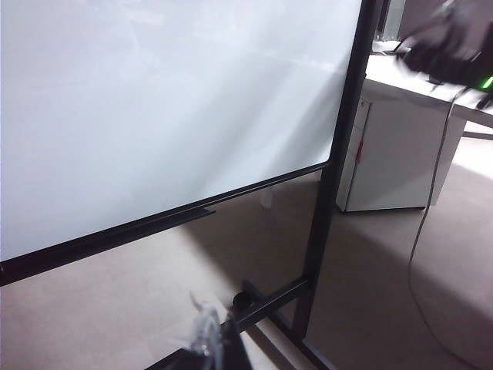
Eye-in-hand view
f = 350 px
Question: how far are the fingertips from the whiteboard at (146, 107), in centimetres? A rough figure will do. Digits only.
Answer: 39

